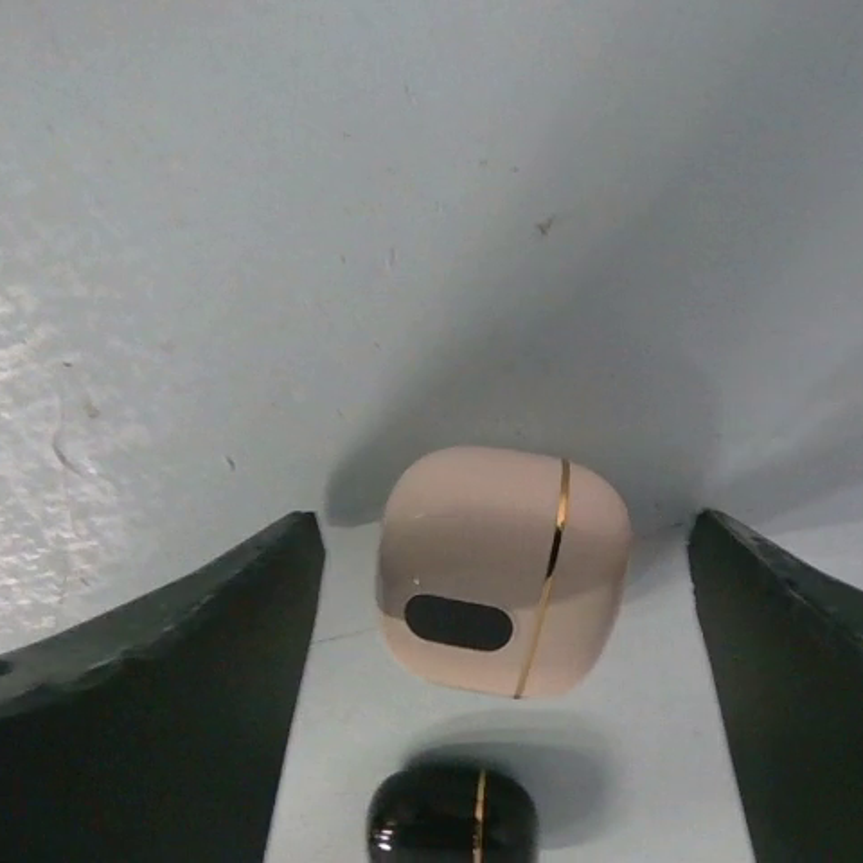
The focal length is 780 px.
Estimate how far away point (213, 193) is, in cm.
11.6
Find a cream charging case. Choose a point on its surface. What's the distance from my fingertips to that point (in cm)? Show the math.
Where the fingertips would meet: at (505, 524), depth ≈ 14.9 cm
Cream charging case: at (504, 572), depth ≈ 12.8 cm
Forward = object depth - fingertip depth = 12.8 - 14.9 = -2.1 cm
Right of the fingertips ≈ 0.0 cm
Down from the fingertips ≈ 0.6 cm
Total distance = √(forward² + right² + down²) = √((-2.1)² + 0.0² + 0.6²) = 2.2 cm
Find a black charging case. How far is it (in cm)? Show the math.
Position in the image: (453, 818)
Opposite edges: (369, 810), (534, 810)
Span in the image = 534 - 369 = 165 px
Physical span ≈ 4.2 cm
Distance from the camera = focal length · physical span / span in the image = 780 · 4.2 / 165 = 19.9 cm
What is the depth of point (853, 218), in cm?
11.4
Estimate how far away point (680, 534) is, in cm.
15.2
